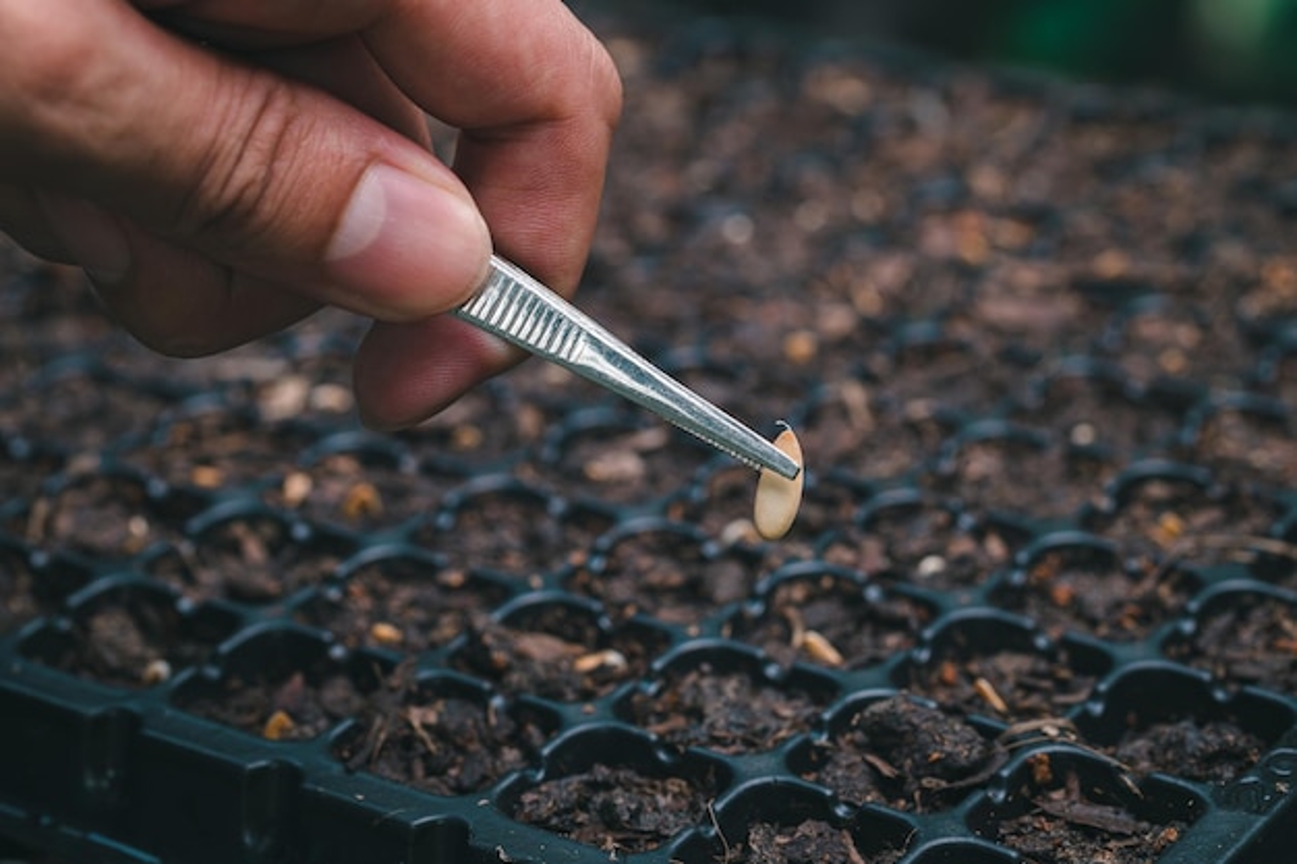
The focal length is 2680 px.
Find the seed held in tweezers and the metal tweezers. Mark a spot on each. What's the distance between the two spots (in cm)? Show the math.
Seed held in tweezers: at (780, 492), depth ≈ 30.5 cm
Metal tweezers: at (608, 363), depth ≈ 28.1 cm
Gap across the image ≈ 2.4 cm
Depth gap = 30.5 - 28.1 = 2.4 cm
Total distance = sqrt(gap across the image^2 + depth gap^2) = sqrt(2.4^2 + 2.4^2) = 3.4 cm
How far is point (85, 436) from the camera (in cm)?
39.5
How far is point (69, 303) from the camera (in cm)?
44.2
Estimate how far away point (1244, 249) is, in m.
0.434
